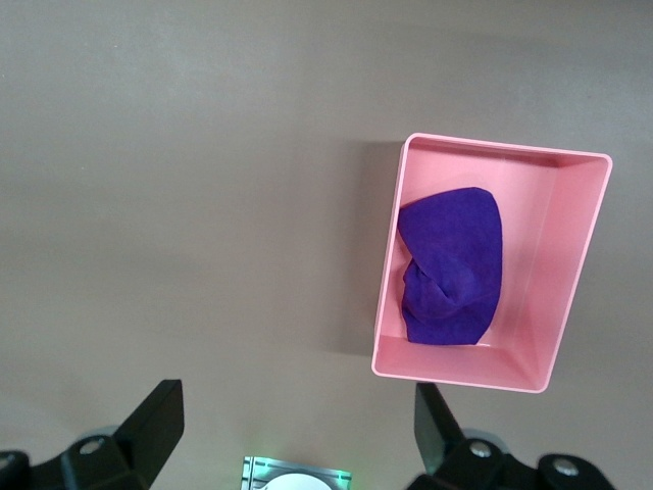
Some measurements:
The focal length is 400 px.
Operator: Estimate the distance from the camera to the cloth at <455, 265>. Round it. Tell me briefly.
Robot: Looks like 55 centimeters.
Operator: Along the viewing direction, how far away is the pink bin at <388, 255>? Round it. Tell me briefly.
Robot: 52 centimeters.
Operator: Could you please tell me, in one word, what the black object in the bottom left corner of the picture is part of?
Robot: Gripper
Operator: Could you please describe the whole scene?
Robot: A rectangular pink bin with a purple cloth inside sits on the right side of a plain grey surface. Two black gripper fingers reach in from the bottom corners. Between them, at the bottom edge, part of a clear, greenish-edged object with a white rounded shape is visible.
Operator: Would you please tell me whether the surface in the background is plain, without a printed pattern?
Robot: Yes, it is plain.
